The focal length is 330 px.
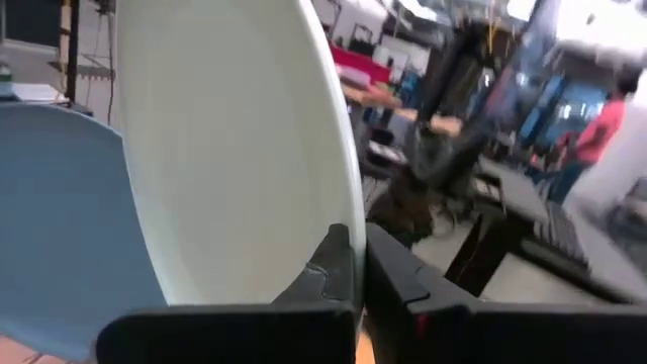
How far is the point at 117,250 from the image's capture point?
31.8 cm

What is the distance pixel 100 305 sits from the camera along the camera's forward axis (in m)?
0.33

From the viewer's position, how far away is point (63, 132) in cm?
29.1

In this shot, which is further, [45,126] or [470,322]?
[45,126]

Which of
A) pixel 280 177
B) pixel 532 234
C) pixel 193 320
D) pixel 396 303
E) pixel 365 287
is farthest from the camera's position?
pixel 532 234

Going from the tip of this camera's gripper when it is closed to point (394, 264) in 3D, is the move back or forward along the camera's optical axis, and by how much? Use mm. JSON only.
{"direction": "back", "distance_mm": 33}

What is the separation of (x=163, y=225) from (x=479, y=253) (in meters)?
0.93

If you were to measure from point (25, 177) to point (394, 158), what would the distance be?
1.198ft

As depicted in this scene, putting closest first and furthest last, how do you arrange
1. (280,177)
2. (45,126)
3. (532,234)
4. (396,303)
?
(396,303) < (280,177) < (45,126) < (532,234)

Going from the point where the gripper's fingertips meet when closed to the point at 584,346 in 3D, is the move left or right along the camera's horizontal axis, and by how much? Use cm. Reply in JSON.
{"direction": "right", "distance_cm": 1.9}

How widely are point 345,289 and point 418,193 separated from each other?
322mm

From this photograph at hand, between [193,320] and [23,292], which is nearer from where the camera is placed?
[193,320]

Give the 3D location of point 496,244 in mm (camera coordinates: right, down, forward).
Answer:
(479, 166, 915)

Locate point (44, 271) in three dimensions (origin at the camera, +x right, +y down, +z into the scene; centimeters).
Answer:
(-27.3, 8.4, 31.5)

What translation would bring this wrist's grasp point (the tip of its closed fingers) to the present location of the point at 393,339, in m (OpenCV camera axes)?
(0.004, 0.014, -0.039)

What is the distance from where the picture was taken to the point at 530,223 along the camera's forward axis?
0.88 meters

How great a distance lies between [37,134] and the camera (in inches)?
11.31

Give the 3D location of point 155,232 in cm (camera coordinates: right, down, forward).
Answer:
(-10.5, 2.9, 20.0)

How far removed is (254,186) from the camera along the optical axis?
0.14 metres

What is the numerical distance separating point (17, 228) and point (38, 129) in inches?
3.77

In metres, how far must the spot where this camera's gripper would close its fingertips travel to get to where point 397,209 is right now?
0.30

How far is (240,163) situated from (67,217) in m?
0.27

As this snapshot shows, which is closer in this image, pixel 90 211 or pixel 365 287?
pixel 365 287

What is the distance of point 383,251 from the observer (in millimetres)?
84

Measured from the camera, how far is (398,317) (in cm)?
6.7

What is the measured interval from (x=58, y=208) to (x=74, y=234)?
2.8cm

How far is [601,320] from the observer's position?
0.04 m
